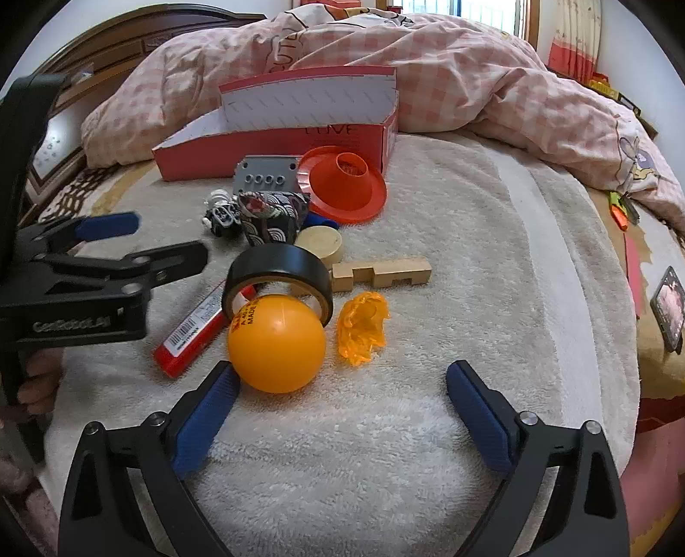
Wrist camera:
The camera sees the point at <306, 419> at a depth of 98 millimeters.
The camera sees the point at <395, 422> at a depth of 97 millimeters.
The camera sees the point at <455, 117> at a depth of 282 millimeters.
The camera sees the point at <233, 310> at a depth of 110 millimeters.
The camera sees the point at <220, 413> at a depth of 87 millimeters.
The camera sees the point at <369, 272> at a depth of 143 millimeters.
